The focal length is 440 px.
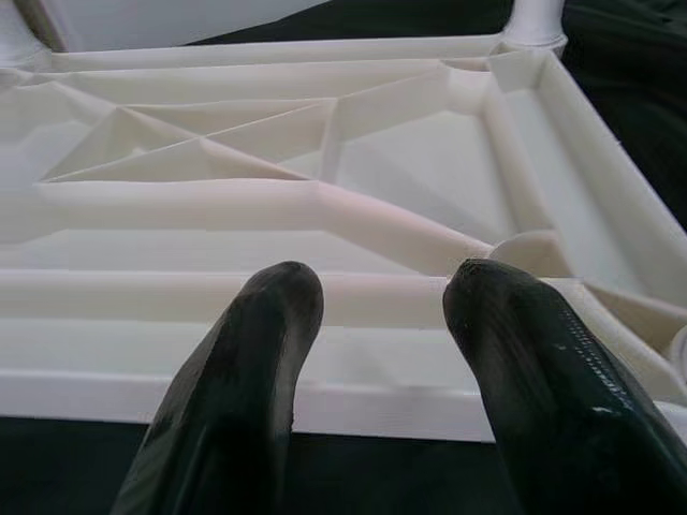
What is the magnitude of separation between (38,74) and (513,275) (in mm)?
315

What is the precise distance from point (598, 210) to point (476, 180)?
0.173 feet

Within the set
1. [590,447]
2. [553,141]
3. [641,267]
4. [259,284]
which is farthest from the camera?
[553,141]

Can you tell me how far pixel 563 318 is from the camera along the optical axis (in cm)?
6.8

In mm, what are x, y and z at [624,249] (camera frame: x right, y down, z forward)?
(105, -3, 170)

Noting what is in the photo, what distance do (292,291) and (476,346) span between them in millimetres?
36

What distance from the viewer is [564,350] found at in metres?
0.063

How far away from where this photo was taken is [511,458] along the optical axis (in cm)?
6.9

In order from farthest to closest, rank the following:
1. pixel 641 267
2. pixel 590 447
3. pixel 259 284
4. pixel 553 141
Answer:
pixel 553 141 → pixel 641 267 → pixel 259 284 → pixel 590 447

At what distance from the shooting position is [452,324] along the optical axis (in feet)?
0.327

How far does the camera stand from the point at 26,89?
0.860 feet

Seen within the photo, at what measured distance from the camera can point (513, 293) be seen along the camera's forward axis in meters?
0.075

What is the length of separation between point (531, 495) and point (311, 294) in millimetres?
52

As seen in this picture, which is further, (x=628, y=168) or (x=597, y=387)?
(x=628, y=168)

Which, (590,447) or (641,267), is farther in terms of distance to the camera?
(641,267)

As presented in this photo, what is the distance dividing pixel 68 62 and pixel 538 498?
13.88 inches

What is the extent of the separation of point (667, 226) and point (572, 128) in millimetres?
88

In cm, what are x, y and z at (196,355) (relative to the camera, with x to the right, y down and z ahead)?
(-2.3, 1.5, 6.8)

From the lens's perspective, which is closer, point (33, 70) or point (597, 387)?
point (597, 387)

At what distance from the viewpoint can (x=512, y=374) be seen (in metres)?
0.069

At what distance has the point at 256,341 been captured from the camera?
6.8 cm

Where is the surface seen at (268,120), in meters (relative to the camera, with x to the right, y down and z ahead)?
(-0.039, -0.066, 0.214)

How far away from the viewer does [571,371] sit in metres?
0.060
